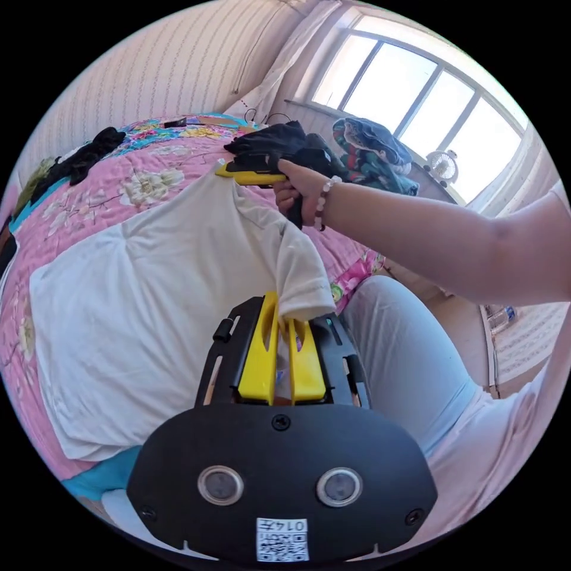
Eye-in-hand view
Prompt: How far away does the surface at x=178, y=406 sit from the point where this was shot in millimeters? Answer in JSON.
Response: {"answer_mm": 126}

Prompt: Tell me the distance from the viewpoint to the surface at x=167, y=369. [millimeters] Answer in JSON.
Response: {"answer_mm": 138}

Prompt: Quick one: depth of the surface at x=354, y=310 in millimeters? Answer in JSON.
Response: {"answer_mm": 341}

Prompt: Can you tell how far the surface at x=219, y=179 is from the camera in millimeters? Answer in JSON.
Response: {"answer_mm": 255}

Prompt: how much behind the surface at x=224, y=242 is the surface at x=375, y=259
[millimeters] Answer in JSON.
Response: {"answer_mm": 211}

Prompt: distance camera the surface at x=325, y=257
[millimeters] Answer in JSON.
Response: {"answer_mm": 318}

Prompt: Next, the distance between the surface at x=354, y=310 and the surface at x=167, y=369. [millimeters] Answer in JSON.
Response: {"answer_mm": 341}

